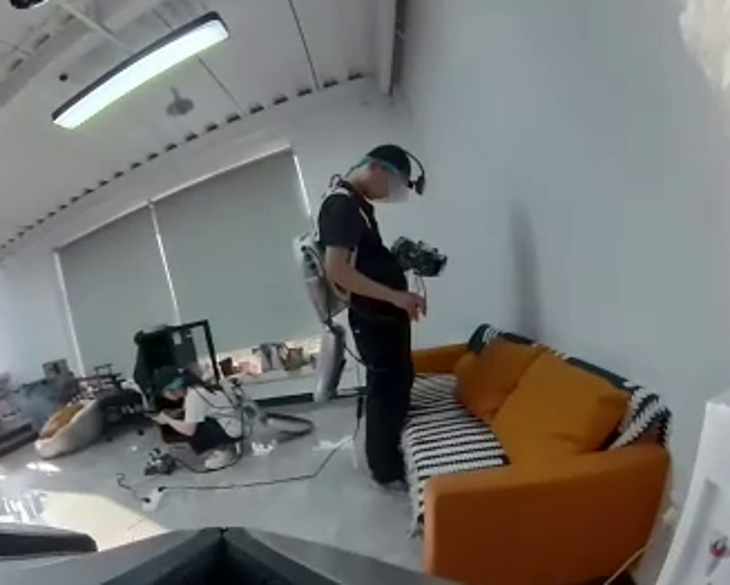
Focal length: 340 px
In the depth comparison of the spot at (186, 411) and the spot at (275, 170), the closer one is the spot at (186, 411).
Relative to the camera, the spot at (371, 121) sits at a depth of 3.27 meters.
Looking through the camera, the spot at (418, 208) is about 3.11 meters away.
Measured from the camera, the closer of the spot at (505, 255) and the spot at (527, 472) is the spot at (527, 472).
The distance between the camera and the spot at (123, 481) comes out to 1.72 meters.
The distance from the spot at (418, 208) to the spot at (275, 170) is 1.46 meters.
